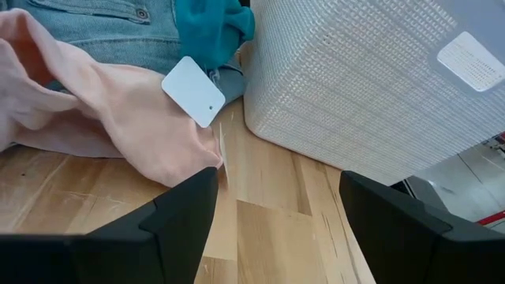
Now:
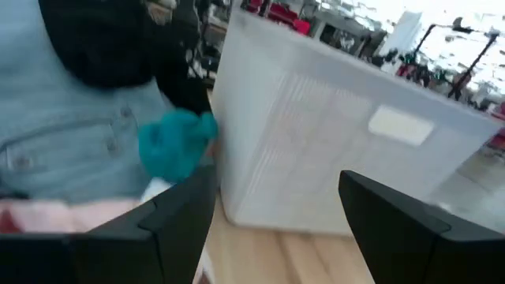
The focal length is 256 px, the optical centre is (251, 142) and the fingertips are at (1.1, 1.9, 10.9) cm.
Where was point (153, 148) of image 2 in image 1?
[193, 15]
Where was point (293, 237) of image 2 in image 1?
[308, 162]
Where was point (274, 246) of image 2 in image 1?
[288, 165]
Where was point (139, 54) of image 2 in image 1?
out of view
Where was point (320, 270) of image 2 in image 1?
[328, 195]
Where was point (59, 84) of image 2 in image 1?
out of view
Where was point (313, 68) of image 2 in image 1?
out of view
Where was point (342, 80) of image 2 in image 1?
out of view
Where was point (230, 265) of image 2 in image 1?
[244, 171]
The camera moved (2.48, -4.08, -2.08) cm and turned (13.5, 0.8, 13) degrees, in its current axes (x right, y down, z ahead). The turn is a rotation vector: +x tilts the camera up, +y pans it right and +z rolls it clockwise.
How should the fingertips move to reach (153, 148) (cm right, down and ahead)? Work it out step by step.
Match in image 1: (193, 15)
Lens distortion: small
With the camera's turn undone = (193, 15) rotated by (-13.5, -0.8, -13) degrees = (175, 98)
Shift in y = 98 - 148 = -50 px
Pixels from centre = 98 - 142 = -44 px
Depth = (focal length × move down - pixels from centre × move ahead) / shift = (256 × (-4.08) - (-44) × (-2.08)) / (-50) = (-1044.48 - 91.52) / (-50) = -1136 / (-50) = 22.7 cm
Right of the camera = (x - centre x) × depth / focal length = (153 - 251) × 22.7 / 256 = -8.7 cm
Down from the camera = (y - centre y) × depth / focal length = (148 - 142) × 22.7 / 256 = 0.5 cm
From the fingertips = (right, down, depth) - fingertips = (-8.7, 0.5, 22.7) - (1.1, 1.9, 10.9) = (-9.8, -1.4, 11.8) cm
Between the fingers? no
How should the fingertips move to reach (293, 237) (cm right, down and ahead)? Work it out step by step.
Match in image 1: (308, 162)
Lens distortion: small
With the camera's turn undone = (308, 162) rotated by (-13.5, -0.8, -13) degrees = (317, 210)
Shift in y = 210 - 237 = -27 px
Pixels from centre = 210 - 142 = 68 px
Depth = (focal length × move down - pixels from centre × move ahead) / shift = (256 × (-4.08) - 68 × (-2.08)) / (-27) = (-1044.48 - (-141.44)) / (-27) = -903.04 / (-27) = 33.4 cm
Right of the camera = (x - centre x) × depth / focal length = (293 - 251) × 33.4 / 256 = 5.5 cm
Down from the camera = (y - centre y) × depth / focal length = (237 - 142) × 33.4 / 256 = 12.4 cm
From the fingertips = (right, down, depth) - fingertips = (5.5, 12.4, 33.4) - (1.1, 1.9, 10.9) = (4.4, 10.5, 22.5) cm
Between the fingers? no
